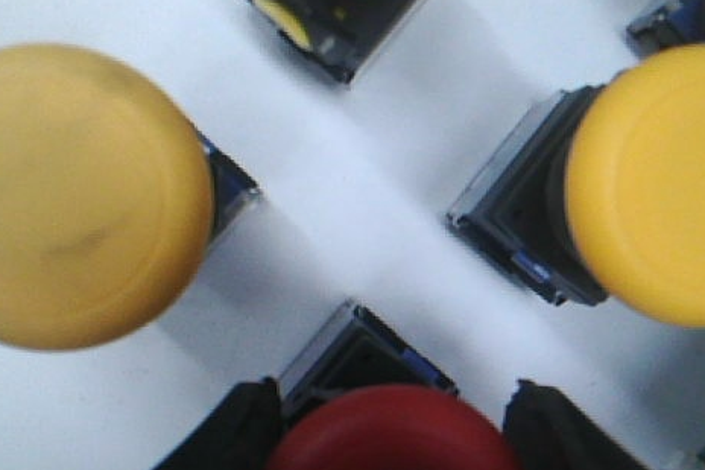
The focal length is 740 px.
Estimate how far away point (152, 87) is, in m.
0.094
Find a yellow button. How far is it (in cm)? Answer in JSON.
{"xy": [60, 184], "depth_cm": 9.1}
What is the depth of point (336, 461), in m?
0.100
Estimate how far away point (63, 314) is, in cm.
9.2
